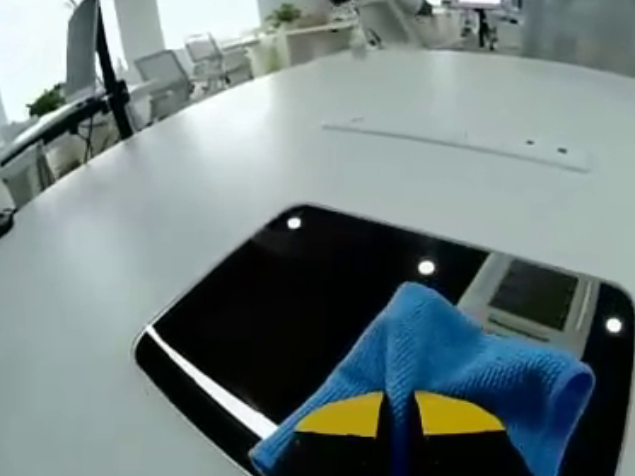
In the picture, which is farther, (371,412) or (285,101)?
(285,101)

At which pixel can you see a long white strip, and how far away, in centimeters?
[454,145], 31.1 centimeters

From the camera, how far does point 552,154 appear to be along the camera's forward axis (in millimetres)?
266

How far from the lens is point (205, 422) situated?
0.438 feet

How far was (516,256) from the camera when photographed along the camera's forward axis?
0.559ft

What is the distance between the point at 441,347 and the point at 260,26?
588.4cm

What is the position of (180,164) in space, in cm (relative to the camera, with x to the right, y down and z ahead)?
(-16.5, -8.5, 40.2)

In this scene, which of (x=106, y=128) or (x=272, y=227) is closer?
(x=272, y=227)

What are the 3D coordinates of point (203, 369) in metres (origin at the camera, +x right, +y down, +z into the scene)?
(-0.055, 0.061, 0.156)

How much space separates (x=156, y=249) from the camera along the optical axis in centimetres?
25.8

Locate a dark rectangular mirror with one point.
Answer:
[309, 311]

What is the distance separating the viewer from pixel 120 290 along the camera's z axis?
0.739 ft

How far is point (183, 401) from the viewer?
14.3 cm

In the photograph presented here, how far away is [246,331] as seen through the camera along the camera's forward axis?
0.170 metres

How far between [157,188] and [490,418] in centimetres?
36.5

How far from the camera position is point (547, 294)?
14.6 centimetres

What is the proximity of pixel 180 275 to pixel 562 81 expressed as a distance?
2.148ft

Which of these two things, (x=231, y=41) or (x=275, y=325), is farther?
(x=231, y=41)

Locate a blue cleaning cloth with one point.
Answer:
(454,371)

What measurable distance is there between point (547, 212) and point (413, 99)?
0.981ft
